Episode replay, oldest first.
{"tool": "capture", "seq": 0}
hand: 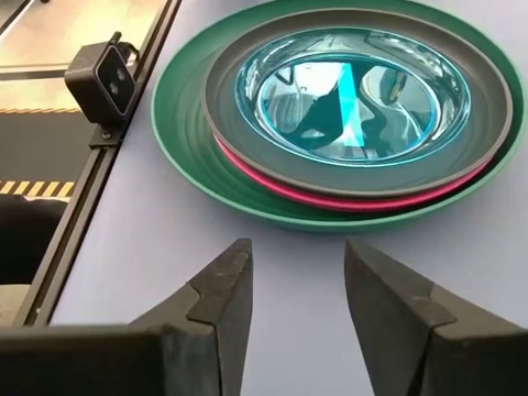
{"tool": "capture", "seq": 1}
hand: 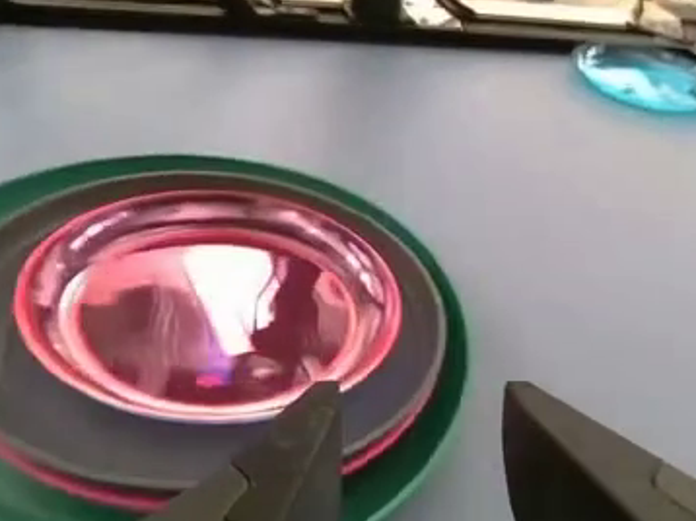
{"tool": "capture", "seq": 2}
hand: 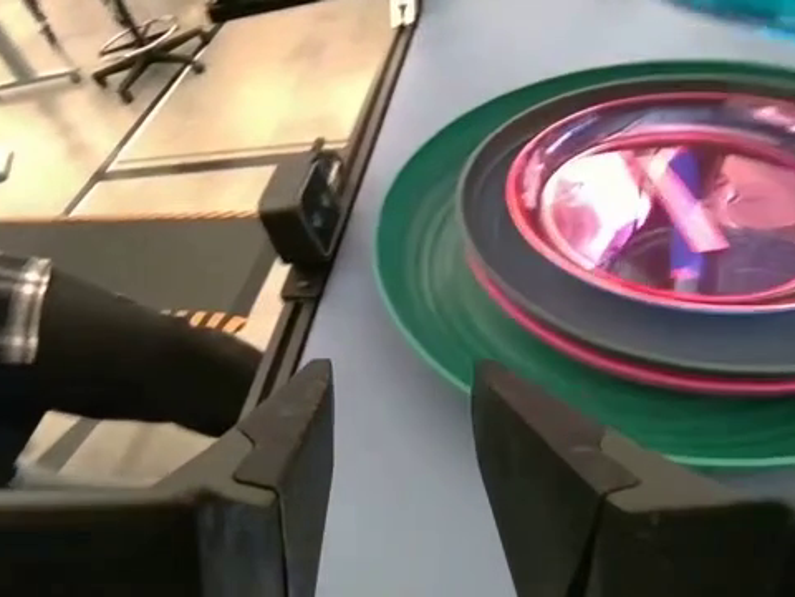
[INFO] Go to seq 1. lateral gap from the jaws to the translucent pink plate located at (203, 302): Left: 3.2 inches
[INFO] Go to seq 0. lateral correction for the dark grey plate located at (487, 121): Right
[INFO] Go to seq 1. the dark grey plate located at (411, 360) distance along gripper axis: 5.4 inches
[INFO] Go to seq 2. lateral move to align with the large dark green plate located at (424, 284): Right: 0.9 inches
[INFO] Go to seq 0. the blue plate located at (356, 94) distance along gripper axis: 7.0 inches
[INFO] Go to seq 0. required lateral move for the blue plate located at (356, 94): Right
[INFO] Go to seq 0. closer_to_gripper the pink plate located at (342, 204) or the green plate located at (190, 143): The pink plate
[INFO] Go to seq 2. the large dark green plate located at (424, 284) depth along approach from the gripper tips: 6.1 inches
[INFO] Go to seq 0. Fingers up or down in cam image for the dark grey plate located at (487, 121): Up
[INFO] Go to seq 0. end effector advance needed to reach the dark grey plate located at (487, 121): 5.1 inches
